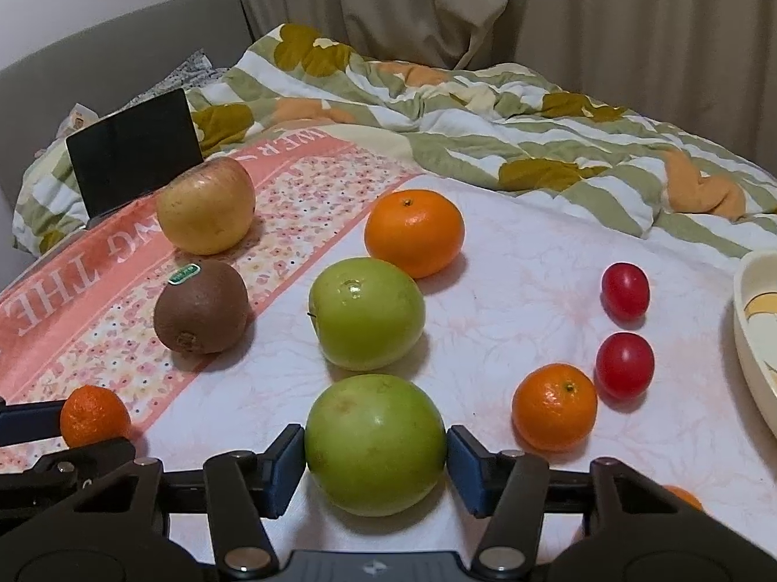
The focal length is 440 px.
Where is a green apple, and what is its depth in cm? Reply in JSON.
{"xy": [374, 433], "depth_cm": 12.9}
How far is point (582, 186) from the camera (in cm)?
57.7
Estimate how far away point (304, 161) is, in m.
0.380
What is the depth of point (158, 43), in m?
1.088
